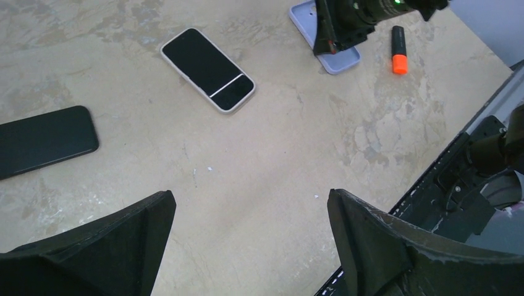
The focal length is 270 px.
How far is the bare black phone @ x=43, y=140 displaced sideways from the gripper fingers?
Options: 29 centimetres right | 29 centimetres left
29 centimetres left
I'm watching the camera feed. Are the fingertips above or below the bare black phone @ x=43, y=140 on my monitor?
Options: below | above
below
